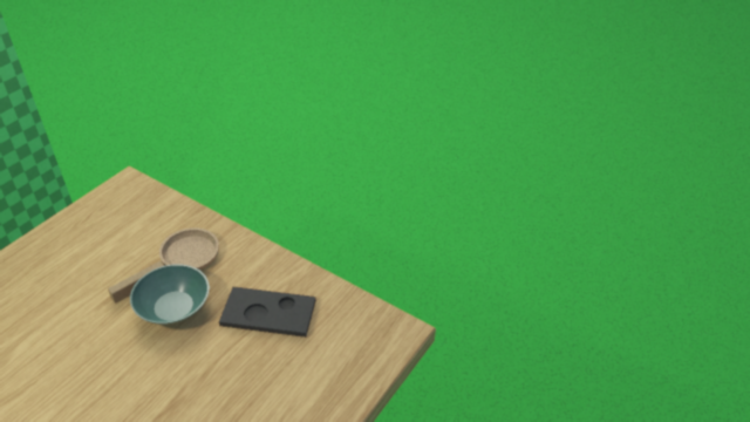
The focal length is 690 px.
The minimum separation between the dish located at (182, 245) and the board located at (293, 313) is 5 cm.
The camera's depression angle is 43 degrees.
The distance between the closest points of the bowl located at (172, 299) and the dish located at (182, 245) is 1 cm.
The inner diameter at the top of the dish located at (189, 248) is 7 cm.
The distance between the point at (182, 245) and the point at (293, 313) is 21 cm.
